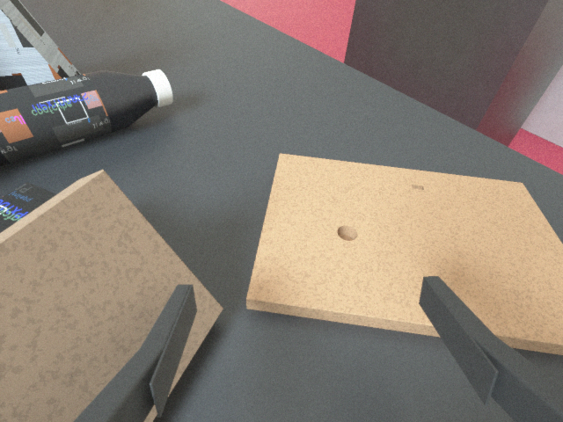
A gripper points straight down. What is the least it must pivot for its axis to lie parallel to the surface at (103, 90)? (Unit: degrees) 45
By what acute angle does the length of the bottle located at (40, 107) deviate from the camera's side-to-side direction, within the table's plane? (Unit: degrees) 41
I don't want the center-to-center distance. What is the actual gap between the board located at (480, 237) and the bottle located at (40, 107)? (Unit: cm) 12
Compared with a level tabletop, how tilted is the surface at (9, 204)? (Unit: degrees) 0
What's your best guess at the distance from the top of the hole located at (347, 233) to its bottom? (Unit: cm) 1
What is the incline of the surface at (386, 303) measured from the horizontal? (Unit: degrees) 0
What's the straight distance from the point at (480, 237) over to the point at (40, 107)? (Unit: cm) 30
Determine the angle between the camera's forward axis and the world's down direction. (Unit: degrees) 45
